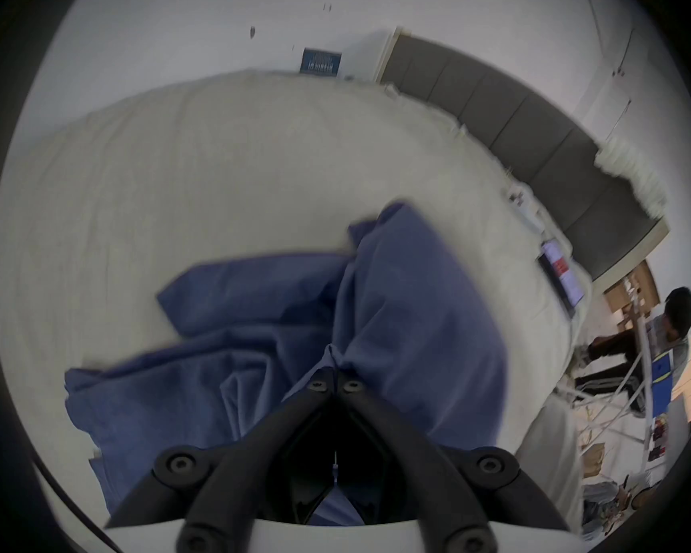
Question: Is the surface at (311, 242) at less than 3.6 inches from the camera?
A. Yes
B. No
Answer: B

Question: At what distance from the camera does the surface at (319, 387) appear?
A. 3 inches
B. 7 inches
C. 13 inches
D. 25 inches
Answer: A

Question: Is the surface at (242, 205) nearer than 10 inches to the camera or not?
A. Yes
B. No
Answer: A

